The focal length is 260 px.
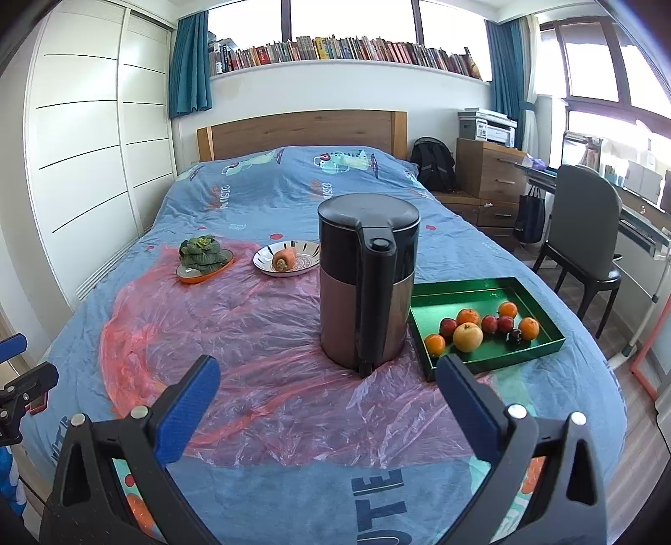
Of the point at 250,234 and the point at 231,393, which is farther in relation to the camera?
the point at 250,234

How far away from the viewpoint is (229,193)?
121.5 cm

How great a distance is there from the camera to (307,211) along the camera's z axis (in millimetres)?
1039

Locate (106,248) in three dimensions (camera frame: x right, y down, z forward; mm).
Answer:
(-1178, -172, 990)

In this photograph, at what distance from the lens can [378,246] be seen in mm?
221

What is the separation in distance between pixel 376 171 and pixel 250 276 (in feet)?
3.497

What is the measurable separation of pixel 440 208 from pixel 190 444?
3.946 feet

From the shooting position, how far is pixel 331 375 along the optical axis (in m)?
0.366

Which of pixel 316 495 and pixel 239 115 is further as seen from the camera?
pixel 239 115

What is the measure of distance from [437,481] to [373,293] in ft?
0.786

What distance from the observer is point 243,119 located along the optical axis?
5.068ft

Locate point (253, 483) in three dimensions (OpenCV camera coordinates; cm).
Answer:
(-8.9, 24.1, 22.8)

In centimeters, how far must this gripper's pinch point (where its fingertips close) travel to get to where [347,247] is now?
17.6

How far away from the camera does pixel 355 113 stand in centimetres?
155.5

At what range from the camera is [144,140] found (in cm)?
123.0

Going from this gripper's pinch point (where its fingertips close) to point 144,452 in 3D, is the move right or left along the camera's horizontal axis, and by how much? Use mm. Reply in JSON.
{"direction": "left", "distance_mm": 52}

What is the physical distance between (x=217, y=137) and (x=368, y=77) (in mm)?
1211

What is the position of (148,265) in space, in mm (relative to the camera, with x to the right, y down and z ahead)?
(-600, -54, 714)

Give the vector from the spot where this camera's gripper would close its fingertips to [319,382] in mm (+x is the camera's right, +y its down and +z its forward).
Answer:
(-13, 109, 223)

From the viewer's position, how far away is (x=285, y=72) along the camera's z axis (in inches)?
55.71

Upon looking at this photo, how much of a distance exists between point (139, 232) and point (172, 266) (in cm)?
97.6

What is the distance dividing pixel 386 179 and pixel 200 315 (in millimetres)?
1234

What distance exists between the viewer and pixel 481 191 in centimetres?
151.6

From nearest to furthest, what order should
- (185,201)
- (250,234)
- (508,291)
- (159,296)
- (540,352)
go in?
(540,352), (508,291), (159,296), (250,234), (185,201)

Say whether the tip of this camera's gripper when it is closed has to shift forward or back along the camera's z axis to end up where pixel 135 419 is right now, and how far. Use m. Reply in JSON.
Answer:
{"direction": "back", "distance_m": 0.072}

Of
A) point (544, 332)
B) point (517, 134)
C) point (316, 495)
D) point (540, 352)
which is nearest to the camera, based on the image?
point (316, 495)
